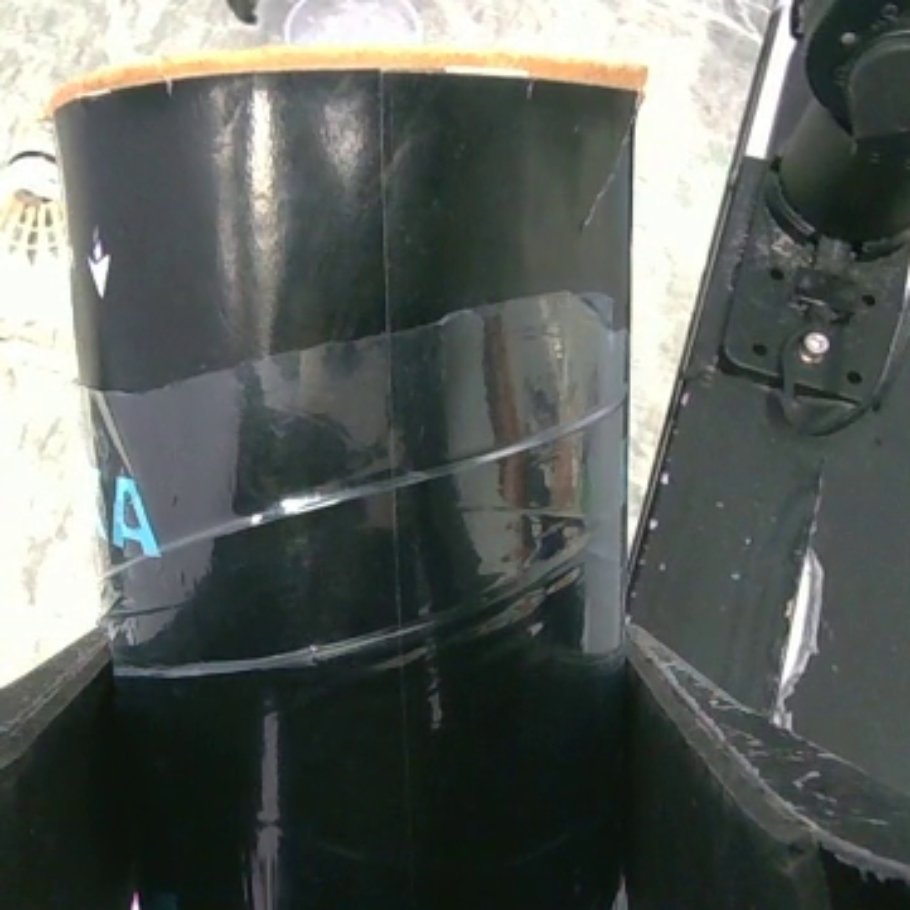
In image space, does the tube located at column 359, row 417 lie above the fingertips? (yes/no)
yes

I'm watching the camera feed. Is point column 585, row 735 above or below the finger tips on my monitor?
below

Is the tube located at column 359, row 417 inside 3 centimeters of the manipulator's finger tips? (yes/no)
no

